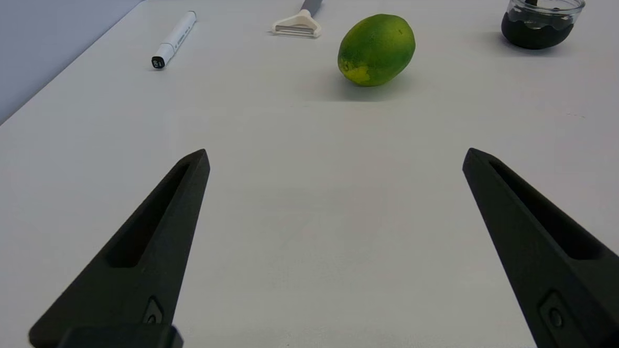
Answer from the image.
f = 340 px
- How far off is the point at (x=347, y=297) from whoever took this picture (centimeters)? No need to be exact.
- 18 centimeters.
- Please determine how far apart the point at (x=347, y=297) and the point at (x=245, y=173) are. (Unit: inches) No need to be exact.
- 5 inches.
